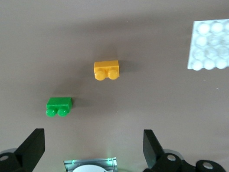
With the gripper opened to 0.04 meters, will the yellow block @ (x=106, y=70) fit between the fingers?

no

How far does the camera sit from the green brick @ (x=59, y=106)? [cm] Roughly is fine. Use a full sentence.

The depth of the green brick @ (x=59, y=106) is 46 centimeters.

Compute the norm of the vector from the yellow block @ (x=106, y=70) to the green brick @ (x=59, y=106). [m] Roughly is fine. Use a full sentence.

The vector from the yellow block @ (x=106, y=70) to the green brick @ (x=59, y=106) has a length of 0.17 meters.

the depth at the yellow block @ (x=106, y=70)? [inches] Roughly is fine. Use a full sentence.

From the viewpoint of this photo, the yellow block @ (x=106, y=70) is 16 inches away.

